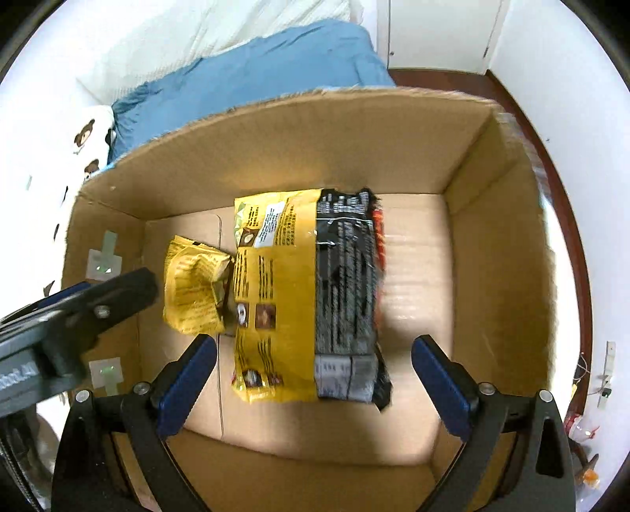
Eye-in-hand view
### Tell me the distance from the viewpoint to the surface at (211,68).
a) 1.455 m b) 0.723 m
b) 0.723 m

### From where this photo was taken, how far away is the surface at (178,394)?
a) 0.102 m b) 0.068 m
b) 0.068 m

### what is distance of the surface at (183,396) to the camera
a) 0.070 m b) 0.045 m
a) 0.070 m

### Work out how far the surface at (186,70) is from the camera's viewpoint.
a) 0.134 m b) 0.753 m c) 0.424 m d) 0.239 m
b) 0.753 m

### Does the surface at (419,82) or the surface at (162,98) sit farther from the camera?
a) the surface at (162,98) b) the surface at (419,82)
b) the surface at (419,82)

